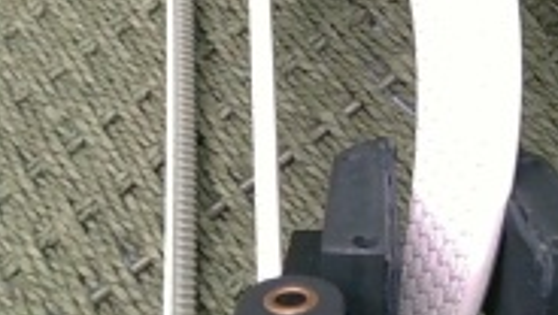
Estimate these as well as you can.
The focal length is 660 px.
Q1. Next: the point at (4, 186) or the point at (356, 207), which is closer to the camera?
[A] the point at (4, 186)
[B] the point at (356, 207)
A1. B

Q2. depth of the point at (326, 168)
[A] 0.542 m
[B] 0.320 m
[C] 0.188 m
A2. C

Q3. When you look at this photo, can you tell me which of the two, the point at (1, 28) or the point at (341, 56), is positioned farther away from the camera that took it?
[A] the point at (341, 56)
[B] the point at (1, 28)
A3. B

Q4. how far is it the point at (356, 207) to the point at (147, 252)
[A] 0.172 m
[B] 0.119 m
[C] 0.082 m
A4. B

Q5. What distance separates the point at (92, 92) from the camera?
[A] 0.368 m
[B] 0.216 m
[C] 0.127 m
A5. B

